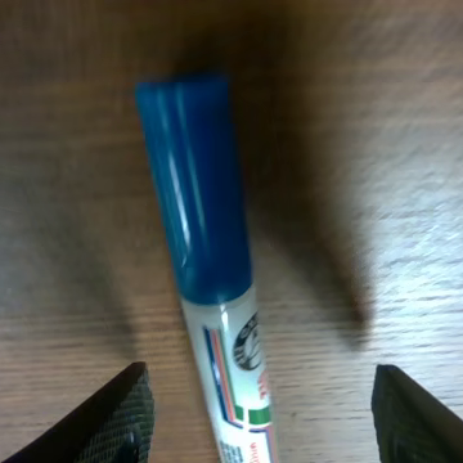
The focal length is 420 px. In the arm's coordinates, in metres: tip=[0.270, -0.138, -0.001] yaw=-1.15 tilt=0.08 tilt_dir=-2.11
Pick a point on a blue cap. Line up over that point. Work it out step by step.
Blue cap: pixel (184, 109)
Spot straight below the gripper: (264, 383)
Offset right in the image ≈ -0.012 m
Offset up in the image ≈ 0.062 m
Image right, in the arm's axes = (cos(yaw), sin(yaw)) = (cos(-1.15), sin(-1.15)) = (0.408, -0.913)
Image up, in the arm's axes = (-sin(yaw), cos(yaw)) = (0.913, 0.408)
Move = offset right · image right + offset up · image up = -0.012 · (0.408, -0.913) + 0.062 · (0.913, 0.408) = (0.052, 0.036) m
Goal = tip + move = (0.270, -0.138) + (0.052, 0.036) = (0.322, -0.102) m
Distance to move = √(0.052² + 0.036²) = 0.063 m
Lined up already (within 0.02 m)? 0.063 ≥ 0.02, so no
